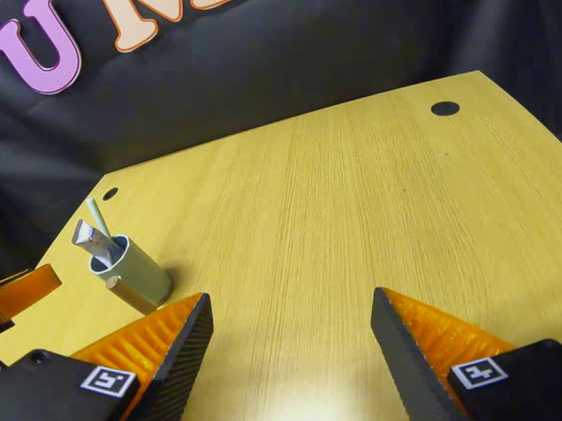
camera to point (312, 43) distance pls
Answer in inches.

23.6 in

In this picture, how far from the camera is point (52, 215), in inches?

32.9 in

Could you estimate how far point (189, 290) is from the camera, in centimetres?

43.2 cm

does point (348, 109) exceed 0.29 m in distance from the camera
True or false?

true

